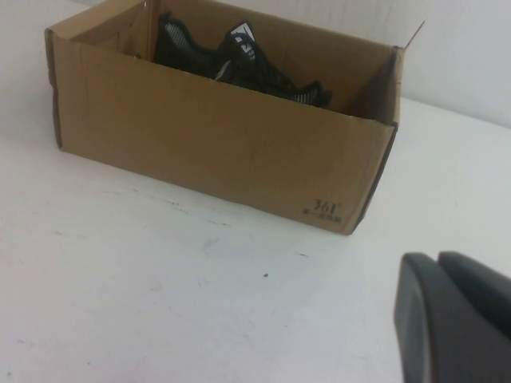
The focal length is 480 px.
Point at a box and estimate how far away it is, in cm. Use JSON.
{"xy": [215, 140], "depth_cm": 45.2}
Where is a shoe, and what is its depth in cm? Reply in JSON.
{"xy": [239, 60], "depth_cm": 54.2}
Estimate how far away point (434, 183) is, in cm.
56.2
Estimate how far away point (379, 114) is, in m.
0.495
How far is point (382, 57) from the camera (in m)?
0.562
